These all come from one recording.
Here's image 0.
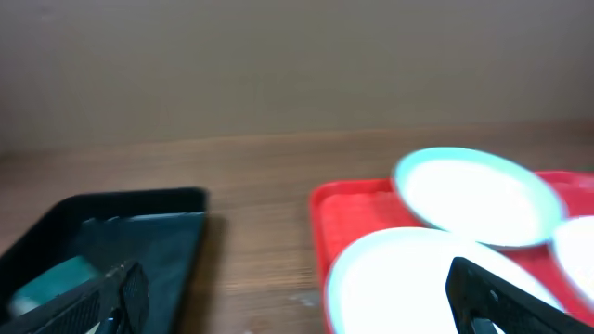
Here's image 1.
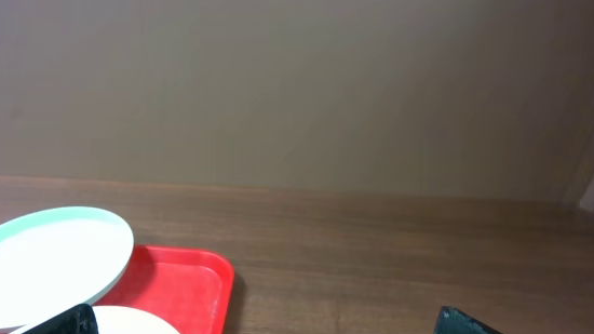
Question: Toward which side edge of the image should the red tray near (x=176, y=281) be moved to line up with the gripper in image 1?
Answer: right

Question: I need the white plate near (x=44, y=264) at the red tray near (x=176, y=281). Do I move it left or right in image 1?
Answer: right

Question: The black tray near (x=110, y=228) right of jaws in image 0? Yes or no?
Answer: No.

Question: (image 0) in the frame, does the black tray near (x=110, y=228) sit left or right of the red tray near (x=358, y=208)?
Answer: left

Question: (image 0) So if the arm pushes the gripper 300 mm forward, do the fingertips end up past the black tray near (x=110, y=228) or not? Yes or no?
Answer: Yes.

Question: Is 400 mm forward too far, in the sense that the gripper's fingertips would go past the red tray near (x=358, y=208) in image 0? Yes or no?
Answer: Yes.

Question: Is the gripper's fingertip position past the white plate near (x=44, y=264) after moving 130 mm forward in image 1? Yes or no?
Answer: No.

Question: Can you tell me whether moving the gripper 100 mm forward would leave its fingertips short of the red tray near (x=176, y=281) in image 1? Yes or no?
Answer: Yes.

